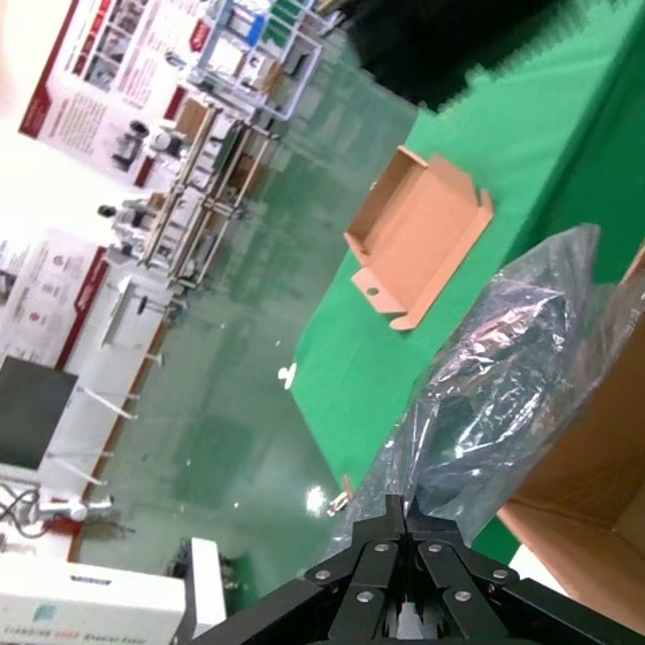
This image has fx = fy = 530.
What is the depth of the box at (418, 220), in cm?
97.7
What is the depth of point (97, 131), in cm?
730.5
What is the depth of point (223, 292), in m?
6.248
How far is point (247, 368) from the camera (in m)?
4.424
